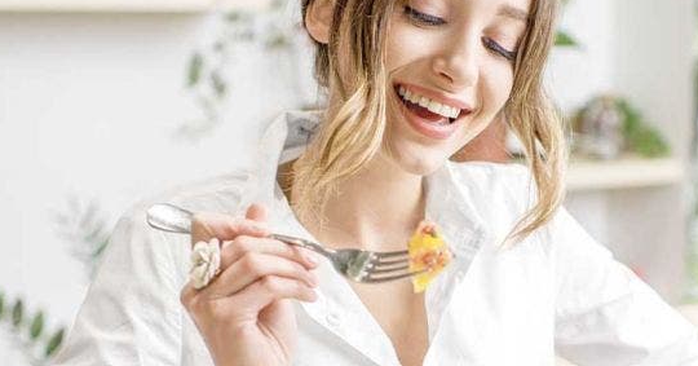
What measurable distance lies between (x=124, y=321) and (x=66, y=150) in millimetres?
2543

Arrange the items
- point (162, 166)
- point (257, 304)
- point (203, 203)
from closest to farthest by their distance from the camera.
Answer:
point (257, 304)
point (203, 203)
point (162, 166)

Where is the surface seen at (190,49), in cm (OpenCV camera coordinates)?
(-51, -43, 399)

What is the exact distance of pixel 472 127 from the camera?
59.8 inches

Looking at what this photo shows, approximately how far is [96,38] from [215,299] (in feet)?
9.55

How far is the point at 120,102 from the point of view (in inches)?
155

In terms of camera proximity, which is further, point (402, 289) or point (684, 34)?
point (684, 34)

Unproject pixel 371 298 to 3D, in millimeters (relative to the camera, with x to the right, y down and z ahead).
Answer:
(30, 155, 1637)

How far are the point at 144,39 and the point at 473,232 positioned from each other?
243cm

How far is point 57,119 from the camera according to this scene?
3855 millimetres

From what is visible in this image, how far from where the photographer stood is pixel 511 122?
166 cm

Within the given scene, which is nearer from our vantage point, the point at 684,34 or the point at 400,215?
the point at 400,215

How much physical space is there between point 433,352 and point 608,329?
31 centimetres

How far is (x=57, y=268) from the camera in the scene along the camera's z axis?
12.8ft

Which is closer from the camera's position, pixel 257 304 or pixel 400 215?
pixel 257 304

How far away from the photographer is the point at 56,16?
3827 millimetres

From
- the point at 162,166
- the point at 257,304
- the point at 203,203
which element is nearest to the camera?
the point at 257,304

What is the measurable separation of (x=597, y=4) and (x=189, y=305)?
366cm

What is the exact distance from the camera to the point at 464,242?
1719 mm

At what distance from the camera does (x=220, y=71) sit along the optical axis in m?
4.02

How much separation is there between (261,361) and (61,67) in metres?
2.88

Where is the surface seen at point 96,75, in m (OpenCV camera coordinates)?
(-0.79, -0.33, 3.90)

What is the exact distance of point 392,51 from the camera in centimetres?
146
